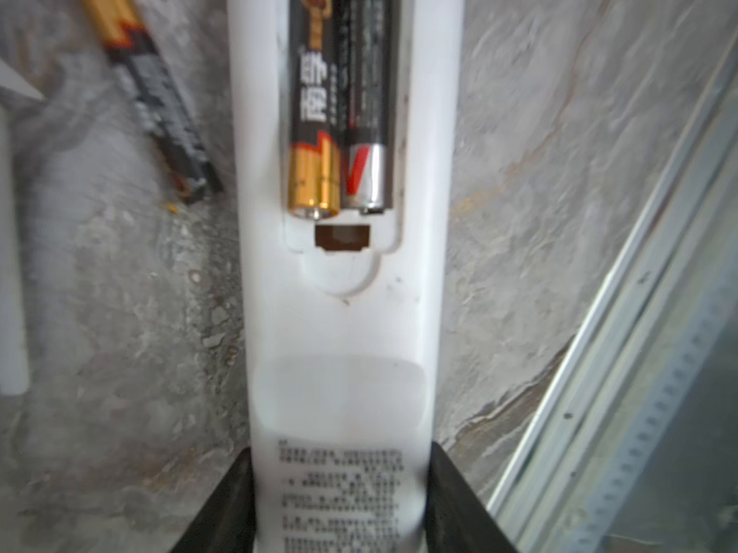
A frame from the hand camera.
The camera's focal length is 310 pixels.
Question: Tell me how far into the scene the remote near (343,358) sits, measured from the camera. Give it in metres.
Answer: 0.070 m

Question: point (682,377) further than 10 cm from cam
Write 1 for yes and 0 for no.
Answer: 1

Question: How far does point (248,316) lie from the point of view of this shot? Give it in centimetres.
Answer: 6.7 cm

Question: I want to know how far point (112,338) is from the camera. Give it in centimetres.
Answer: 7.4 cm

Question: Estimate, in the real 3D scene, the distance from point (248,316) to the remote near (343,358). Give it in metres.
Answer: 0.023 m

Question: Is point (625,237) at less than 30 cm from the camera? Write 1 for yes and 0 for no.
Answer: 1

